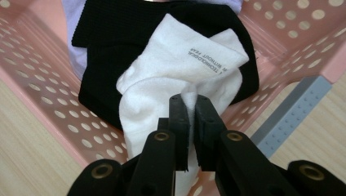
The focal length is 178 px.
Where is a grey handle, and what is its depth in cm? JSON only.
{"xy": [286, 117], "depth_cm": 10.6}
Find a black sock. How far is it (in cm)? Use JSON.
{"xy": [106, 37], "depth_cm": 18.5}
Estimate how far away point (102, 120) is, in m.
0.18
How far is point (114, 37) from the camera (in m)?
0.18
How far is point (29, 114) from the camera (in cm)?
20.3
